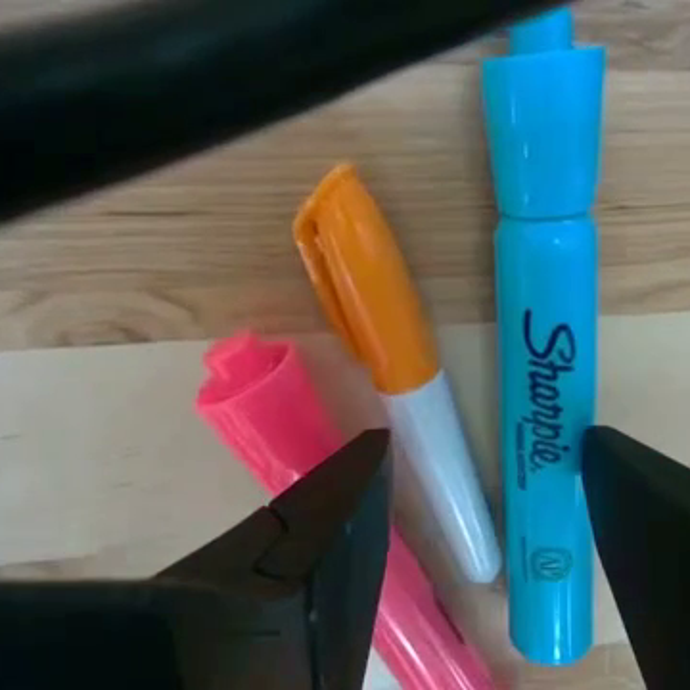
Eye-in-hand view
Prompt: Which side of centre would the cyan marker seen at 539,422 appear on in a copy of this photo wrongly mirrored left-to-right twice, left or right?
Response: right

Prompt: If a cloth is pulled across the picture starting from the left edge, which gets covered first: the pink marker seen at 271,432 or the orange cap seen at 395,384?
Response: the pink marker

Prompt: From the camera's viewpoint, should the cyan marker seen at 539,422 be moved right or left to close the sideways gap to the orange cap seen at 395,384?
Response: left

